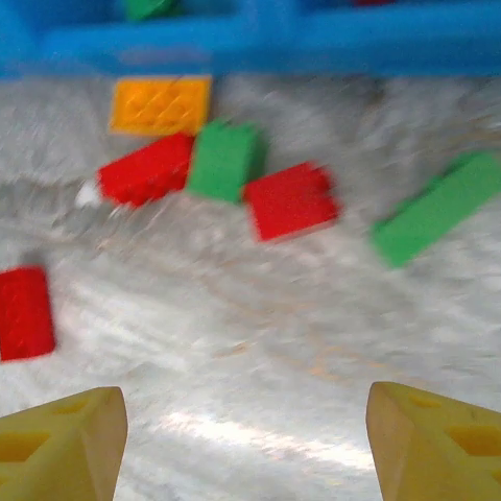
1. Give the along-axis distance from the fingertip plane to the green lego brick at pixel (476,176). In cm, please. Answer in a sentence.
Only counting the approach direction, the green lego brick at pixel (476,176) is forward of the fingertip plane by 10.4cm.
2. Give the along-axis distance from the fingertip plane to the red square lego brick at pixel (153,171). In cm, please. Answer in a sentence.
Only counting the approach direction, the red square lego brick at pixel (153,171) is forward of the fingertip plane by 16.2cm.
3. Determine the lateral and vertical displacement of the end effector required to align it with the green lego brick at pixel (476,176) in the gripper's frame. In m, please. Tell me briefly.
It's 0.101m right and 0.026m up.
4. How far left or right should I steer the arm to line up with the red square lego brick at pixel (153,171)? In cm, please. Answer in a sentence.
The lateral shift required before the jaws line up with the red square lego brick at pixel (153,171) is 5.1cm left.
